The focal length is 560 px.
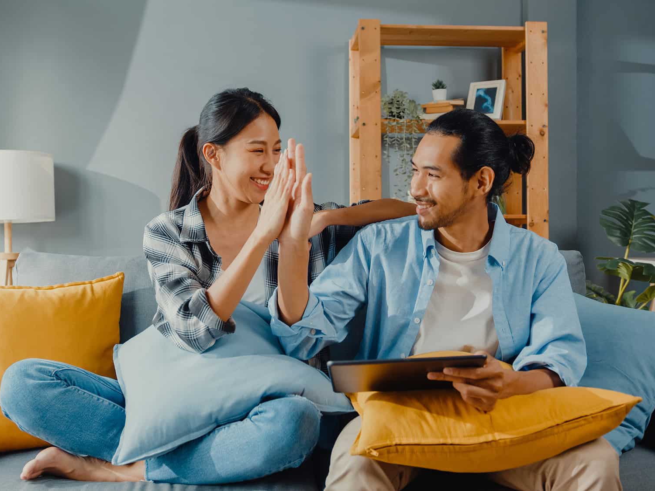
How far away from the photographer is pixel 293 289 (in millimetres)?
1335

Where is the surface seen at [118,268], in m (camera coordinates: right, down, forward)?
(-0.65, 0.07, 1.73)

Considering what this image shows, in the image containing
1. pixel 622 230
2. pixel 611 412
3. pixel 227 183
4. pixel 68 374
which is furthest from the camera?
pixel 622 230

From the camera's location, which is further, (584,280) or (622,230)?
(622,230)

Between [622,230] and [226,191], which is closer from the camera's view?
[226,191]

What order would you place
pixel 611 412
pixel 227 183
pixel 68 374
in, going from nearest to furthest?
pixel 611 412
pixel 68 374
pixel 227 183

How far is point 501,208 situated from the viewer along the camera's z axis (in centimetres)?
326

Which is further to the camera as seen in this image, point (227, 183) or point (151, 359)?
point (227, 183)

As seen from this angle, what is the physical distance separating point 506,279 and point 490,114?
2067 mm

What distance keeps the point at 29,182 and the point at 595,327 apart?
2.50 metres

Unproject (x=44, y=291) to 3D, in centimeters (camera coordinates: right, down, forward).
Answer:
(-79, 13, 156)

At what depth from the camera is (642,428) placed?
1.34 metres

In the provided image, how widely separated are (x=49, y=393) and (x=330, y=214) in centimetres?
80

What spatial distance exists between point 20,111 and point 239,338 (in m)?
2.52

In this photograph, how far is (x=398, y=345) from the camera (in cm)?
141

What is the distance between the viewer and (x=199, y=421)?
1172mm

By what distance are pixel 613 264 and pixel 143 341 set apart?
2364mm

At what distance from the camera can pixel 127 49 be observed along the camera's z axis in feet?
10.4

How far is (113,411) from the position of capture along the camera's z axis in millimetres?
1281

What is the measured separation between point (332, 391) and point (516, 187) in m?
2.38

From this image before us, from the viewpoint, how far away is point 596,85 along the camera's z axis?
354cm

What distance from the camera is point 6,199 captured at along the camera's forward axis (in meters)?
2.62

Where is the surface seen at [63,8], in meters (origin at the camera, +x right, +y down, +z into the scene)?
(-1.48, -1.34, 3.12)
